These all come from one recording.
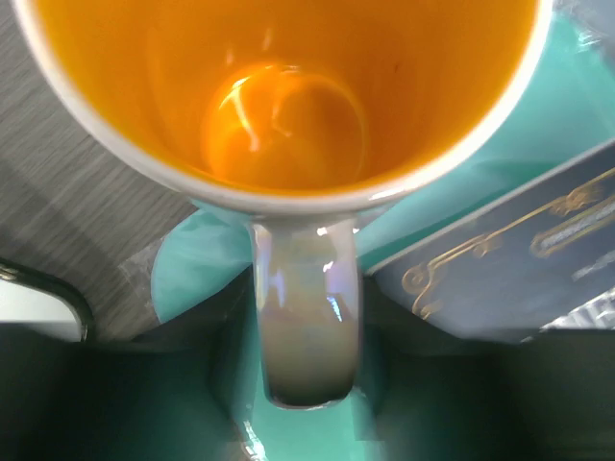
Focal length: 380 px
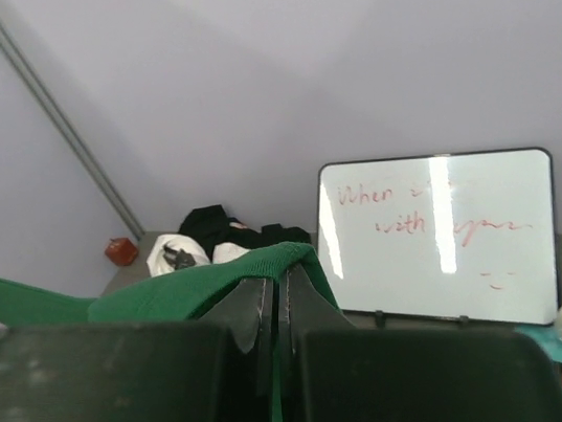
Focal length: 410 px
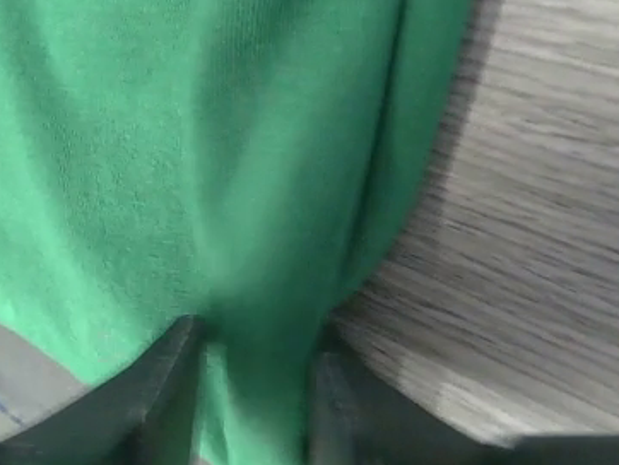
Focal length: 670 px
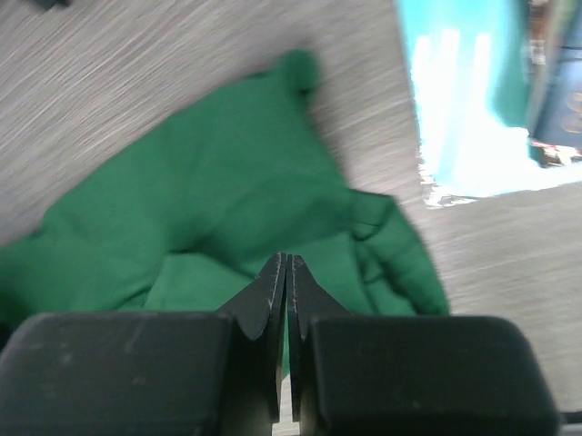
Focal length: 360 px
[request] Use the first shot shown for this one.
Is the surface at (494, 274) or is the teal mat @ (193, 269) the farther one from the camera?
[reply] teal mat @ (193, 269)
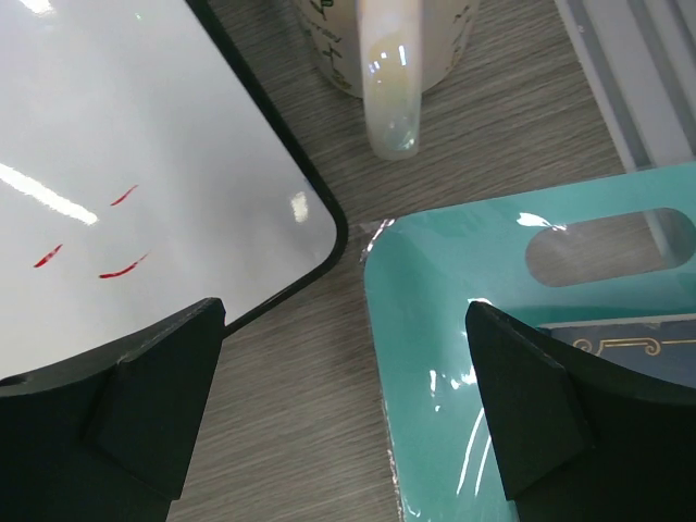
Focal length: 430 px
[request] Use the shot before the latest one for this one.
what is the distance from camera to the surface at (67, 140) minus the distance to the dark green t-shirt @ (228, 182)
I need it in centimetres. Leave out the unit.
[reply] 4.0
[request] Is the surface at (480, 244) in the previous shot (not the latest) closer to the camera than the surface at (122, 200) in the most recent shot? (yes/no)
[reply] no
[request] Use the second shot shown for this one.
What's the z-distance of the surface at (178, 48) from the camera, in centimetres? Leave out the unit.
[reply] 76.9
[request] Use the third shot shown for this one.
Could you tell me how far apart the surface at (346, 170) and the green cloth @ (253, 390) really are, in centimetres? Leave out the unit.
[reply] 5.3
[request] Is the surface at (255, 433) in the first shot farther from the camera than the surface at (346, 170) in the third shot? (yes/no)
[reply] yes
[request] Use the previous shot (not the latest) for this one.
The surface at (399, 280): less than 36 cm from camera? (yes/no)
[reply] yes
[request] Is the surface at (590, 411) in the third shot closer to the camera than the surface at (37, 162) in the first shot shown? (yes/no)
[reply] yes
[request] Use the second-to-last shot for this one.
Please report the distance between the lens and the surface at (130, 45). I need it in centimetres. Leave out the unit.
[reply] 25.0
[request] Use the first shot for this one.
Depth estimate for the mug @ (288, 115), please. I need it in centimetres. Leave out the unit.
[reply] 16.6
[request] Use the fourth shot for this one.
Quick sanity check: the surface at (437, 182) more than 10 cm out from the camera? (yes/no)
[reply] yes
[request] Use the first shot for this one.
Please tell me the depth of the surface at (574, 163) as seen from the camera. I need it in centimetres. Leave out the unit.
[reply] 13.5
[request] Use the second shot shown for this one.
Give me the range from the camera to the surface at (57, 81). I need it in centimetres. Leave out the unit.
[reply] 91.5
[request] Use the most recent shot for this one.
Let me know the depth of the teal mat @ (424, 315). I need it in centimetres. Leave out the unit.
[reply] 22.4
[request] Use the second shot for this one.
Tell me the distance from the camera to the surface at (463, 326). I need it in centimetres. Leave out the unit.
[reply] 69.0
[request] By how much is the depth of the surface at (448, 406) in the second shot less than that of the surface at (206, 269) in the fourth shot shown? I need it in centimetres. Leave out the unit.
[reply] 24.9
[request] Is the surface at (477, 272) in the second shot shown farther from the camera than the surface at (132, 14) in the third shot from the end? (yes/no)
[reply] yes
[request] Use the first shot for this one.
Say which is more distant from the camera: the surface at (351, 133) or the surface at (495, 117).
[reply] surface at (351, 133)
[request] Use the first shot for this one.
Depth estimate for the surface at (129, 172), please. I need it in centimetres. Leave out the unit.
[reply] 17.5
